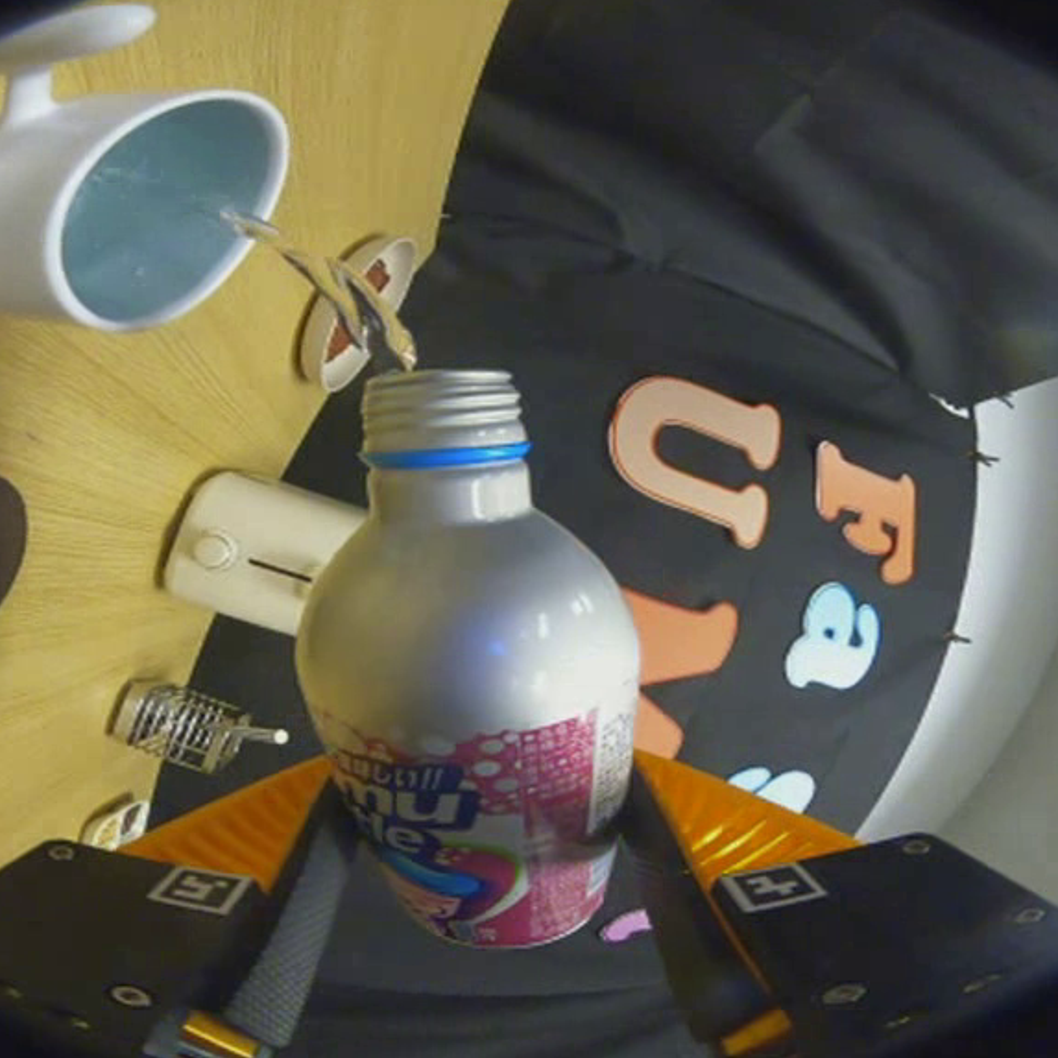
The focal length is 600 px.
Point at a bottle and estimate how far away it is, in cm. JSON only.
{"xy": [468, 630], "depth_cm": 9.4}
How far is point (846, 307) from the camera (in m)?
0.809
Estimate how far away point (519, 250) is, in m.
0.791
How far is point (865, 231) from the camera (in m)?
0.650
